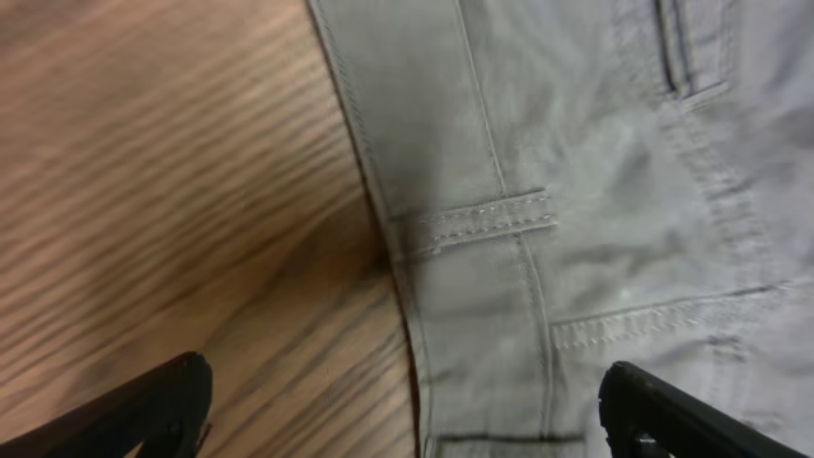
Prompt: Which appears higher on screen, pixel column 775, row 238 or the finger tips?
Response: pixel column 775, row 238

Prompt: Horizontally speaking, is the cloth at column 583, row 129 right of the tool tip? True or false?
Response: true

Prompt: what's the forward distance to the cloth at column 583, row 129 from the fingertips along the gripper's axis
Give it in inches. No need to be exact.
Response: 2

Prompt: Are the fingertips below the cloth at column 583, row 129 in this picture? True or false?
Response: true

